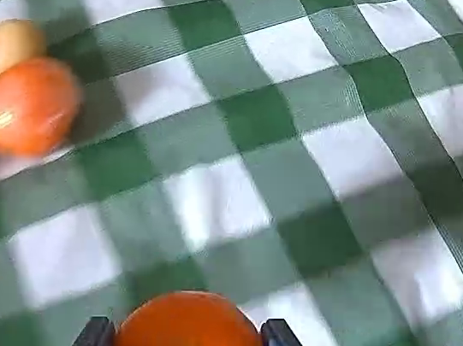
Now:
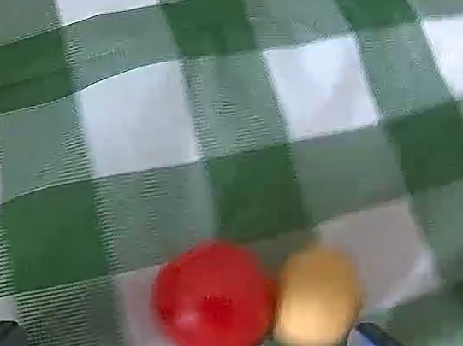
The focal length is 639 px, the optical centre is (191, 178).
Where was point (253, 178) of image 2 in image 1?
out of view
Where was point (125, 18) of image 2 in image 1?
out of view
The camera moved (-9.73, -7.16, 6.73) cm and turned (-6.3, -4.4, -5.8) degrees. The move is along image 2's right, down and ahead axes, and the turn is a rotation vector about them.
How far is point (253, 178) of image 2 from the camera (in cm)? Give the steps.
Match in image 1: out of view, so can't triangulate
Depth ≈ 17.7 cm
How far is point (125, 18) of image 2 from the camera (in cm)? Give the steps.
Match in image 1: out of view, so can't triangulate
Depth ≈ 19.4 cm
